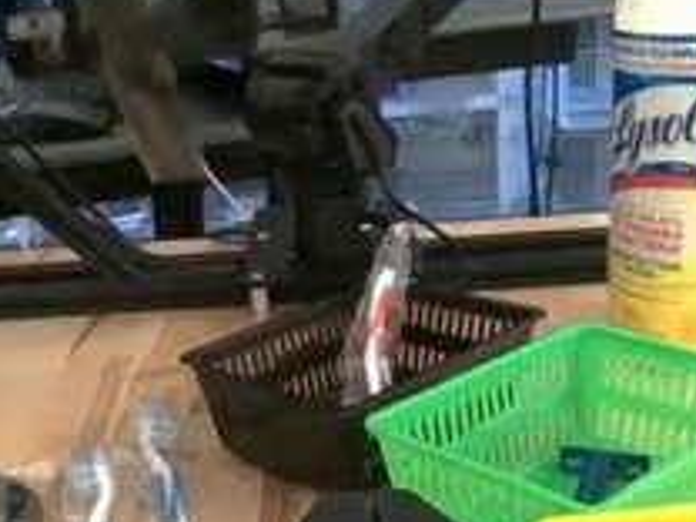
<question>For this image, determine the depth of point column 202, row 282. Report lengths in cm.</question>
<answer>~81.4 cm.</answer>
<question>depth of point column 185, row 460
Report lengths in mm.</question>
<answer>~548 mm.</answer>
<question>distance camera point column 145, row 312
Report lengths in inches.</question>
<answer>~31.3 in.</answer>
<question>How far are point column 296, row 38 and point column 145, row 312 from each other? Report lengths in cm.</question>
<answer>~23.5 cm.</answer>
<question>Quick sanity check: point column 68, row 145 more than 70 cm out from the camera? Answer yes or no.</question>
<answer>Yes.</answer>
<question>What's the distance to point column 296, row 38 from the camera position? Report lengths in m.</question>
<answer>~0.698 m.</answer>
